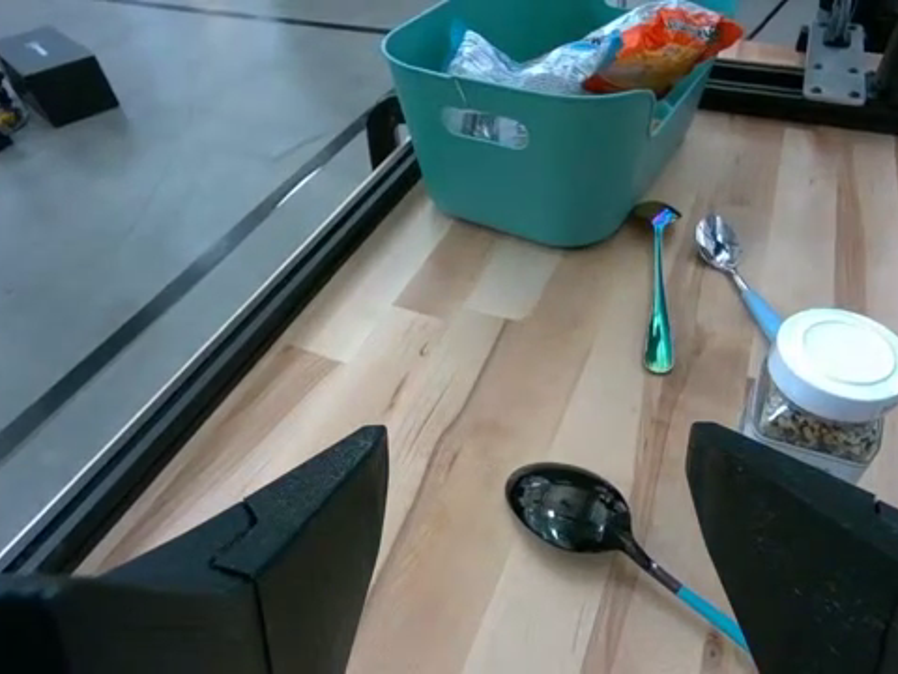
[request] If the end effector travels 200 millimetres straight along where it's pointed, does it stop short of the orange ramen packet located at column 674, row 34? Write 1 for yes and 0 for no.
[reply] 1
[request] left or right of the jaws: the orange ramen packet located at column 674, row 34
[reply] right
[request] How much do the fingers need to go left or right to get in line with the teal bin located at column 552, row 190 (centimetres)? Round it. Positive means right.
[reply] 3
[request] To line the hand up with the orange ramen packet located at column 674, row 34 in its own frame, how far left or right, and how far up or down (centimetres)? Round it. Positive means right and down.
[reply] (11, -11)
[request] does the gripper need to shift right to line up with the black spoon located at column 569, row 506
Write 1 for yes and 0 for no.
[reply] 1
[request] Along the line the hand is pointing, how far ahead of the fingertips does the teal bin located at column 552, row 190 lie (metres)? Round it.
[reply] 0.29
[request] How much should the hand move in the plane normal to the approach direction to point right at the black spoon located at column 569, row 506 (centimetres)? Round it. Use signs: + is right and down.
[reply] (3, 11)
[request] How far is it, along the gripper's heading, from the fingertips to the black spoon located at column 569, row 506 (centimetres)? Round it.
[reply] 14
